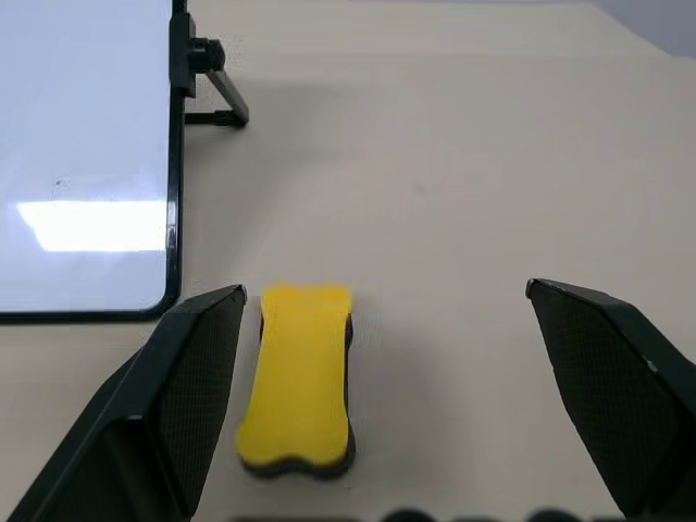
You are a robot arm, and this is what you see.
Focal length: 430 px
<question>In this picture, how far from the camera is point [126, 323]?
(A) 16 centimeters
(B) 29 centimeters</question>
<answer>(A)</answer>
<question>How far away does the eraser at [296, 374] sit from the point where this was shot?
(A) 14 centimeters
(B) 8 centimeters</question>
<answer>(A)</answer>
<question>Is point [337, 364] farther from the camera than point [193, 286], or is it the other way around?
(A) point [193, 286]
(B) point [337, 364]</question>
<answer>(A)</answer>
